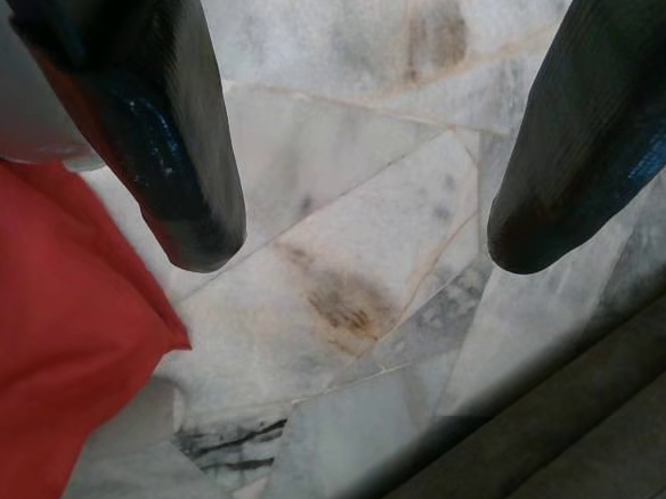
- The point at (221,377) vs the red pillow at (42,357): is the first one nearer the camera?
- Nope.
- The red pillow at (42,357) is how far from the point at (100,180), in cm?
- 23.3 cm.
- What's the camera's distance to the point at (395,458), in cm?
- 86.1 cm.
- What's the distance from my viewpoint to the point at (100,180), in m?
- 0.554 m.
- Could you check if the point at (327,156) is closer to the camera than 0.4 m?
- Nope.
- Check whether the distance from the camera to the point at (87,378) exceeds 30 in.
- Nope.
